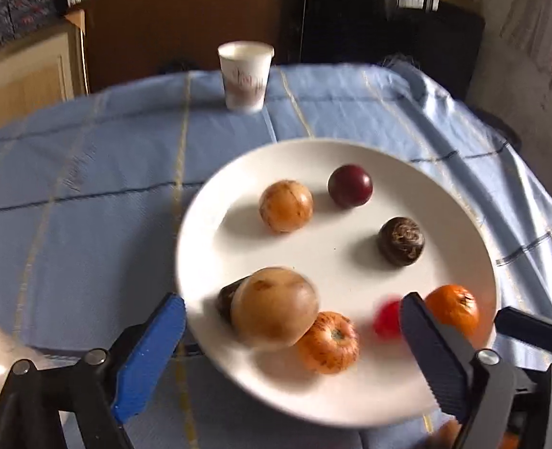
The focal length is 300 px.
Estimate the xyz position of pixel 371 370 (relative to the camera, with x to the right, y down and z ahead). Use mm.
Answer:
(63, 99, 174)

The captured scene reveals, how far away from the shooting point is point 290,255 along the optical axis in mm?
234

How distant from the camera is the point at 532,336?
10.8cm

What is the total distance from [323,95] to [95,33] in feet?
3.307

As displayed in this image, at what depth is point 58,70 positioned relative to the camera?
0.780 meters

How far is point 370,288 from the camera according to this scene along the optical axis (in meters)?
0.218

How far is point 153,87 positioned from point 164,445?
475mm

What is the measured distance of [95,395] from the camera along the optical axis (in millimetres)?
54

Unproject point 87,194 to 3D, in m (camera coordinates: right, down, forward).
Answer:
(-0.202, -0.030, 0.269)

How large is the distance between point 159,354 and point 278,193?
0.160 meters

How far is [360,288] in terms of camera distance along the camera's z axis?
218 millimetres

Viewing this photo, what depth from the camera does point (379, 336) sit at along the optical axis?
190 mm

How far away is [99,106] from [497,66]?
1.679 metres

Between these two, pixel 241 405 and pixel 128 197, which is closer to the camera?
pixel 241 405

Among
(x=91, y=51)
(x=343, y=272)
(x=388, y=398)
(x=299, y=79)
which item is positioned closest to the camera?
(x=388, y=398)

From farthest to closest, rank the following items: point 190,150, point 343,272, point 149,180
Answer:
point 190,150, point 149,180, point 343,272

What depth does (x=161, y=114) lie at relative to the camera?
0.372 m

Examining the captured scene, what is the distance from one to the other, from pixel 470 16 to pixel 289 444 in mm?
1644

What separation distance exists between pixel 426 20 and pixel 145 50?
118.9cm

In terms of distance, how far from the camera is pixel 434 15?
0.925 metres

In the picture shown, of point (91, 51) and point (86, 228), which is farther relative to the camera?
point (91, 51)

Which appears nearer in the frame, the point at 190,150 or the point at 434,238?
the point at 434,238

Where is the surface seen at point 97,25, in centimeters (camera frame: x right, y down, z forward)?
(-70.0, -74.8, 78.2)
